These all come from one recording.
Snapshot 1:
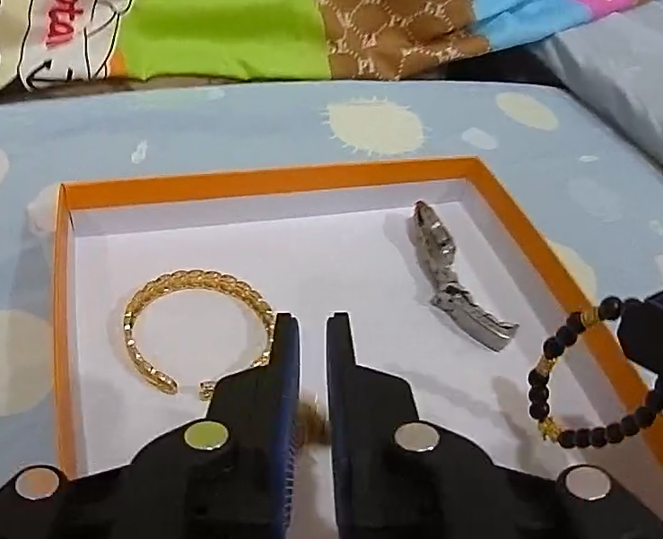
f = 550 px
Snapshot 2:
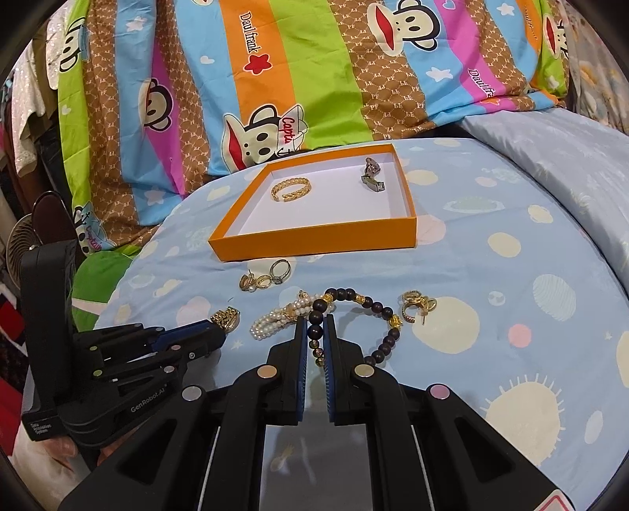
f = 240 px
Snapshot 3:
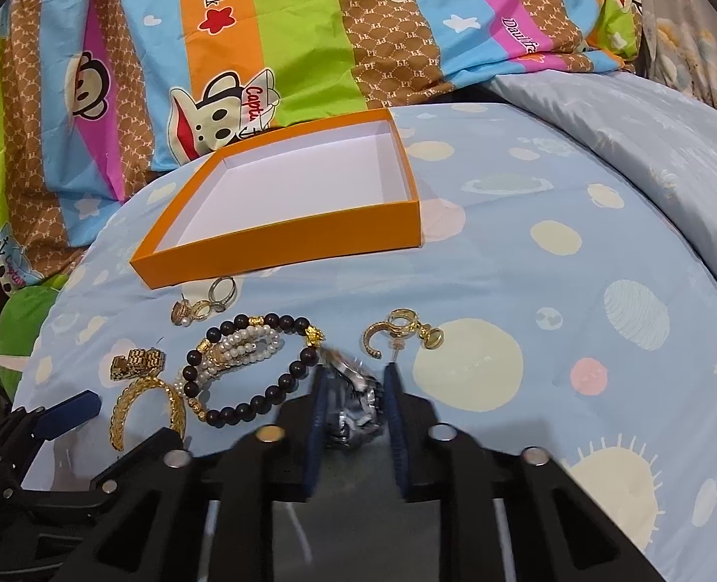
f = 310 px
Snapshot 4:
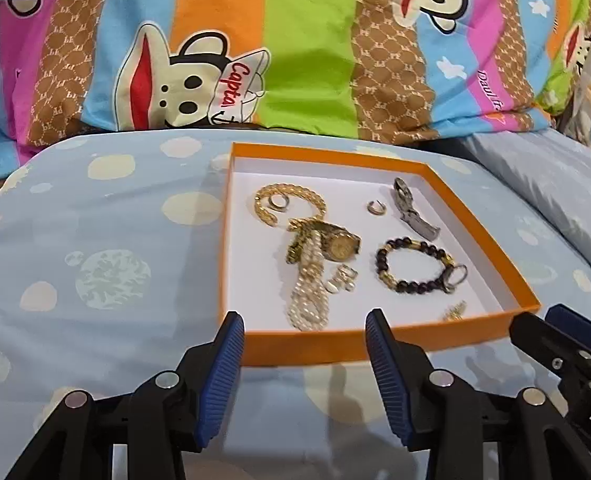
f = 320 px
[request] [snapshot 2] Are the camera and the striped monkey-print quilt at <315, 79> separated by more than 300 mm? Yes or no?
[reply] yes
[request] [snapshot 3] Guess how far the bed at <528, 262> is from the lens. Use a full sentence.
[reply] From where the picture was taken, the bed at <528, 262> is about 153 mm away.
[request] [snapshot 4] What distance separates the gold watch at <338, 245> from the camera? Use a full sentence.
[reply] Seen from the camera, the gold watch at <338, 245> lies at a depth of 224 mm.
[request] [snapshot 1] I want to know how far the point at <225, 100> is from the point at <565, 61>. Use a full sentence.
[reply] The straight-line distance between the point at <225, 100> and the point at <565, 61> is 294 mm.
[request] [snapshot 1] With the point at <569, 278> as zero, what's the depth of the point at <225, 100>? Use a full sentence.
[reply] How much farther the point at <225, 100> is than the point at <569, 278> from the camera: 95 mm.
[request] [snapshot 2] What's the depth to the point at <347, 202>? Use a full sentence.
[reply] From the lens, the point at <347, 202> is about 284 mm away.
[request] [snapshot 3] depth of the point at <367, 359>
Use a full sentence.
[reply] The distance from the camera to the point at <367, 359> is 135 mm.
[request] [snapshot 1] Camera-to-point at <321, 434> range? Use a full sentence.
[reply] The depth of the point at <321, 434> is 191 mm.
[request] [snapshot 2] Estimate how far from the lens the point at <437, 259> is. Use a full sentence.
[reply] Along the camera's viewing axis, the point at <437, 259> is 186 mm out.
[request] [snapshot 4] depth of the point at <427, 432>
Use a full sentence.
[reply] The point at <427, 432> has a depth from the camera of 62 mm.
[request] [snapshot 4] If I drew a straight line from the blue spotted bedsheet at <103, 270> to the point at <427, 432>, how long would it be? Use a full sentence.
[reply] The actual distance between the blue spotted bedsheet at <103, 270> and the point at <427, 432> is close to 200 mm.
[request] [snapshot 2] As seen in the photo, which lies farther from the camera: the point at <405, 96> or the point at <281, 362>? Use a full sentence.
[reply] Between the point at <405, 96> and the point at <281, 362>, the greater distance from the camera belongs to the point at <405, 96>.
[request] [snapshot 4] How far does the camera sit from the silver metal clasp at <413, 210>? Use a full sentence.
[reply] The silver metal clasp at <413, 210> lies at roughly 281 mm from the camera.
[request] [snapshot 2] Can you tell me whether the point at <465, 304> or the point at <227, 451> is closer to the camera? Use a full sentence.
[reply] Out of the point at <465, 304> and the point at <227, 451>, closest to the camera is the point at <227, 451>.
